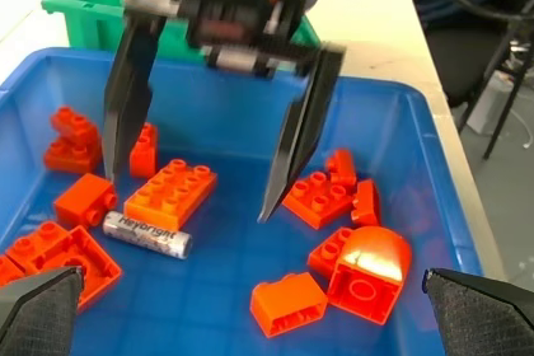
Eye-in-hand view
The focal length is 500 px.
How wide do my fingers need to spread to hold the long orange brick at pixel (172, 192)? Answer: Close to 3.0 cm.
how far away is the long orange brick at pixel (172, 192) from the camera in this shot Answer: About 26.6 cm.
